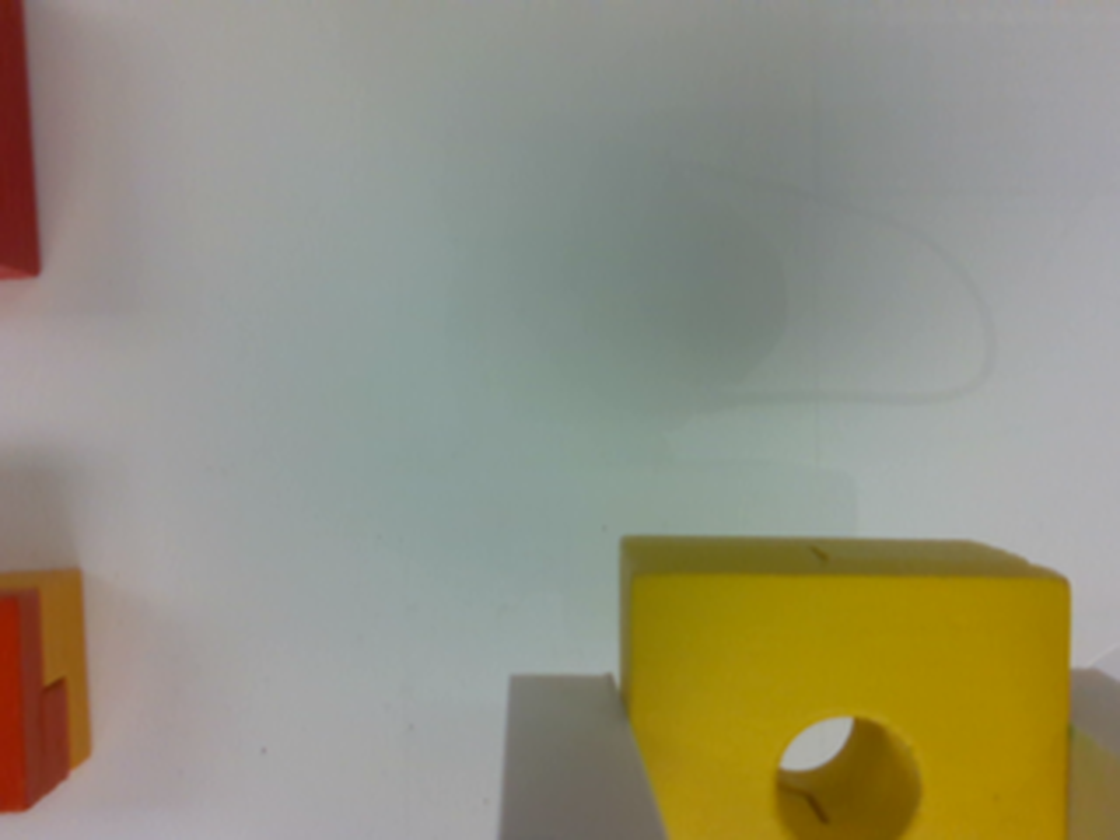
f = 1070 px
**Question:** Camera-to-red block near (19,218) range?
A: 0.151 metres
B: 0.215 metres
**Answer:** B

